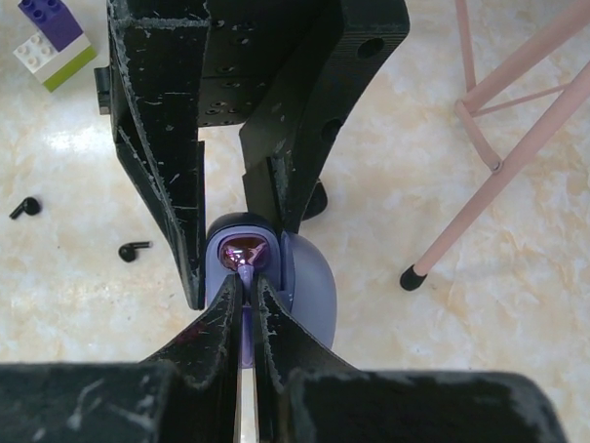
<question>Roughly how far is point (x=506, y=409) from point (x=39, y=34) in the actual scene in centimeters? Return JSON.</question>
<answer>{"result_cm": 48.2}</answer>
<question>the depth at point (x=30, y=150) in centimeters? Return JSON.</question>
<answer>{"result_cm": 40.7}</answer>
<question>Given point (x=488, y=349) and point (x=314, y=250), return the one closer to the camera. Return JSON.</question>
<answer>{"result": "point (x=314, y=250)"}</answer>
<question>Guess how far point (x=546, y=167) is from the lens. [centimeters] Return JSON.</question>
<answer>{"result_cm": 48.0}</answer>
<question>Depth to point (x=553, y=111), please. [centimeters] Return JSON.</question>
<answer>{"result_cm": 28.1}</answer>
